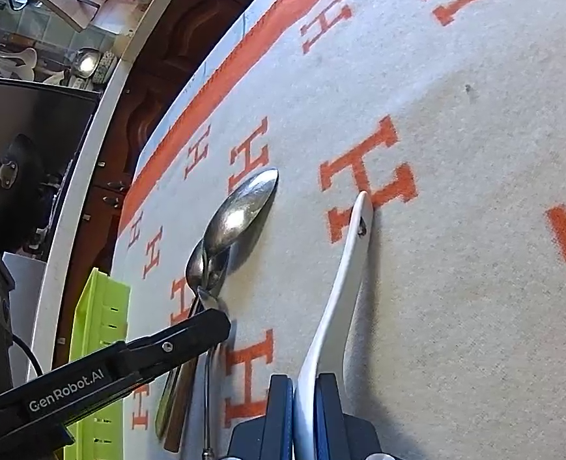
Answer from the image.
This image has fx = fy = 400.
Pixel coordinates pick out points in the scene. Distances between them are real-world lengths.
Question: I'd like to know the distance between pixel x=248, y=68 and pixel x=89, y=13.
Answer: 0.980 metres.

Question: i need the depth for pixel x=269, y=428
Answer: 0.088 metres.

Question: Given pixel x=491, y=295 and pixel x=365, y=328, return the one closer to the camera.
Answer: Pixel x=491, y=295.

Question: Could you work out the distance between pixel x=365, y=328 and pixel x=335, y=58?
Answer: 0.153 metres.

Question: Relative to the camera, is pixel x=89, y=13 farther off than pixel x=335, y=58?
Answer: Yes.

